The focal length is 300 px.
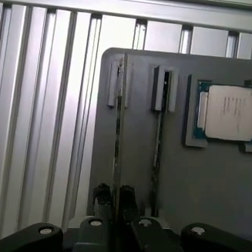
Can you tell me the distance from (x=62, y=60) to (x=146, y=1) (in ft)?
0.300

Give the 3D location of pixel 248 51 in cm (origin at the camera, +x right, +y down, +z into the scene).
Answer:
(10.5, -6.5, 27.1)

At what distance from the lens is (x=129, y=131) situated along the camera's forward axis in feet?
0.851

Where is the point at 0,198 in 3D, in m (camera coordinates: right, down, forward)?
(-0.110, 0.064, 0.258)

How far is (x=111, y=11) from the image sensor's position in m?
0.261

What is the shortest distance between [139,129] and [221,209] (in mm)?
95

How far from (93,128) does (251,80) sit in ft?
0.442

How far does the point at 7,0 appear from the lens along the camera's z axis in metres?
0.254

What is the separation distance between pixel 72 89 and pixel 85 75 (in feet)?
0.053

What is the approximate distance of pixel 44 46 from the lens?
26.0 centimetres

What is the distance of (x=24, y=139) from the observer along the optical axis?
0.850 feet

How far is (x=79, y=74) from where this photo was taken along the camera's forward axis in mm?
261

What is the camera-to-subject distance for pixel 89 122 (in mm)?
263

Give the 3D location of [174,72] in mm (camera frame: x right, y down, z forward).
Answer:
(37, -42, 241)

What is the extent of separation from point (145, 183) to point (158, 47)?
0.384 feet

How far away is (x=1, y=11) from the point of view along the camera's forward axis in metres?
0.255

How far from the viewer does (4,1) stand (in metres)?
0.255

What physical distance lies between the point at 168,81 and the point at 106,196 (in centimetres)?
12.2
